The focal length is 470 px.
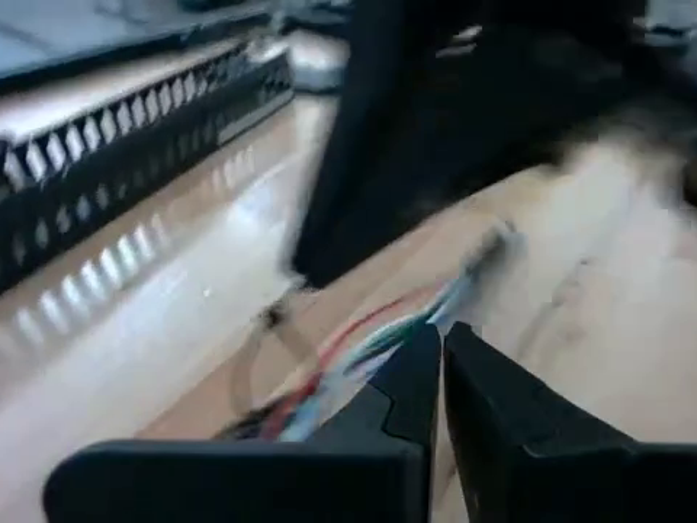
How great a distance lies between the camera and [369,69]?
11.1cm

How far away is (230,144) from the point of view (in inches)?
15.66

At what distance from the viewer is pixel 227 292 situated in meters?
0.27

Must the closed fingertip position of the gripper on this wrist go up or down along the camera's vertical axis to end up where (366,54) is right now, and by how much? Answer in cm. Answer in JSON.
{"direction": "up", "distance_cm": 6.8}

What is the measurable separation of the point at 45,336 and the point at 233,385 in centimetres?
10.0

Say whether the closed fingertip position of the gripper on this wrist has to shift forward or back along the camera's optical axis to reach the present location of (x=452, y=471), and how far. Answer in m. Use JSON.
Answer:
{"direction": "forward", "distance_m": 0.083}

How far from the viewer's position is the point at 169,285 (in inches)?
10.70

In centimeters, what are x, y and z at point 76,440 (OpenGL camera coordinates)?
(-11.1, -7.4, -20.3)

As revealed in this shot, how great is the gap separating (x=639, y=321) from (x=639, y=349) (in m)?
0.02

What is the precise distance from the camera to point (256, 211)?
1.071 feet

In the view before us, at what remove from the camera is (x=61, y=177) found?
27.7 centimetres

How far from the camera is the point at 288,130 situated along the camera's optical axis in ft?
1.38

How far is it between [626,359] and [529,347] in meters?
0.05

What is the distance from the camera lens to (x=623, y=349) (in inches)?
9.33

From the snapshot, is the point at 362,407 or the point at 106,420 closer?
the point at 362,407

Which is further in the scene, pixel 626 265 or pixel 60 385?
pixel 626 265

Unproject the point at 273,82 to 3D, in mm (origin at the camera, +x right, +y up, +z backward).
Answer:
(-67, 164, -437)

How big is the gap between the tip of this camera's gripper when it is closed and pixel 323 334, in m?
0.14

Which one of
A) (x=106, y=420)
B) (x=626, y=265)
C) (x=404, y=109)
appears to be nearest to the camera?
(x=404, y=109)

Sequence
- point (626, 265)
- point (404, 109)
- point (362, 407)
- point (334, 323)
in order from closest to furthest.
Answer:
1. point (362, 407)
2. point (404, 109)
3. point (334, 323)
4. point (626, 265)

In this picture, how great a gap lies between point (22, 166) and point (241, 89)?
0.17 metres

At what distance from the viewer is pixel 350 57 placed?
0.11 metres

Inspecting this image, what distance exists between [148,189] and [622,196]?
0.35 meters

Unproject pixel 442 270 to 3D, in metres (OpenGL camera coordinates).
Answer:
(0.057, -0.006, -0.283)

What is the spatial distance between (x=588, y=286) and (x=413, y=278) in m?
0.11

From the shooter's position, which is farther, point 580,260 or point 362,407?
point 580,260

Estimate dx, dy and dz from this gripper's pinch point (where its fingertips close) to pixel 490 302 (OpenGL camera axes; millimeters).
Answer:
(61, -4, -155)
